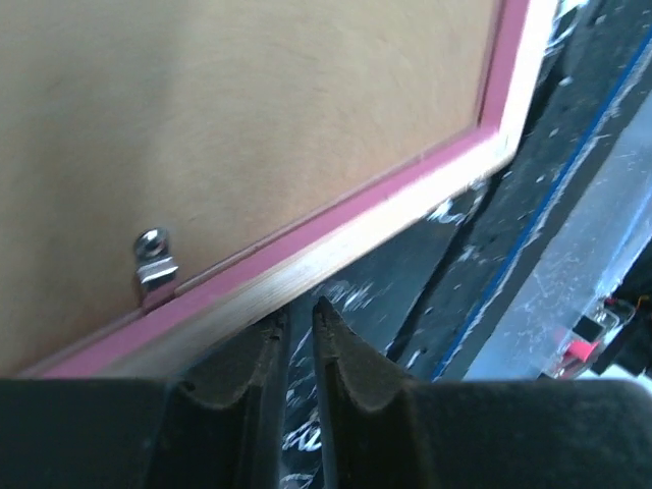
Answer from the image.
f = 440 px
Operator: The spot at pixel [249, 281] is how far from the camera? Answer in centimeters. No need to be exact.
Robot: Approximately 13 centimetres.
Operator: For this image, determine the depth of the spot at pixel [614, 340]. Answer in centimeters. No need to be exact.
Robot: Approximately 84 centimetres.
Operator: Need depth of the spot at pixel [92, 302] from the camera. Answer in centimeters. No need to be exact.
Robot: Approximately 10 centimetres.
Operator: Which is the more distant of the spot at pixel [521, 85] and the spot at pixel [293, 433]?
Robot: The spot at pixel [293, 433].
